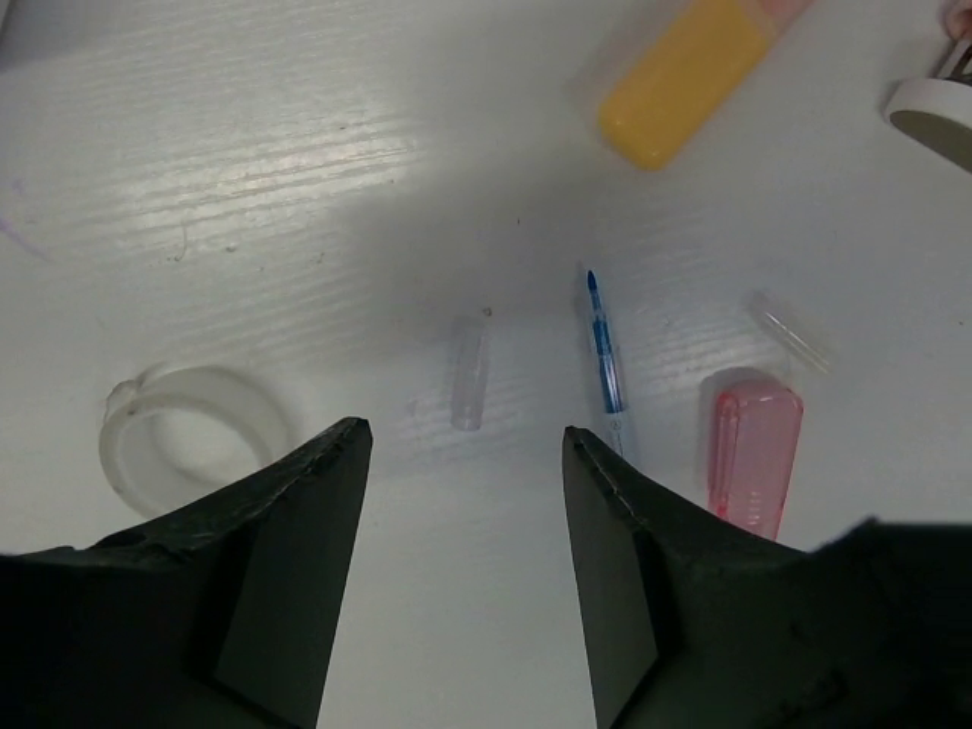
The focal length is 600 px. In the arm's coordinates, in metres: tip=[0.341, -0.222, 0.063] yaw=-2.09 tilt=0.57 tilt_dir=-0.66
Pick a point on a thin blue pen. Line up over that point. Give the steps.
Thin blue pen: at (618, 429)
Where the gripper would land: (455, 376)
Error right in the picture ≈ 0.053 m
Error up in the picture ≈ -0.019 m
Picture right, in the arm's axes = (cos(yaw), sin(yaw)) = (cos(-2.09), sin(-2.09)) = (-0.496, -0.868)
Picture up, in the arm's axes = (-sin(yaw), cos(yaw)) = (0.868, -0.496)
Move = error right × picture right + error up × picture up = 0.053 × (-0.496, -0.868) + (-0.019) × (0.868, -0.496) = (-0.043, -0.037) m
New position = tip + move = (0.341, -0.222) + (-0.043, -0.037) = (0.298, -0.259) m
Length of the move = √((-0.043)² + (-0.037)²) = 0.057 m
Lined up to begin with (within 0.02 m)? 0.057 ≥ 0.02, so no
